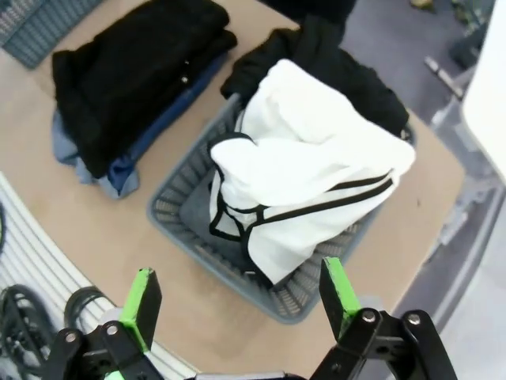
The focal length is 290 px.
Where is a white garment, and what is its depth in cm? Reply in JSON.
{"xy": [296, 161], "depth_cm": 30.6}
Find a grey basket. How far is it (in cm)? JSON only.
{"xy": [288, 304], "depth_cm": 35.3}
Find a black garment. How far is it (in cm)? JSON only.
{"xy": [115, 83], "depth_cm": 36.8}
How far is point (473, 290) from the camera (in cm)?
123.4
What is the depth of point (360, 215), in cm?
33.3
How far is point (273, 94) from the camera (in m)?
0.325
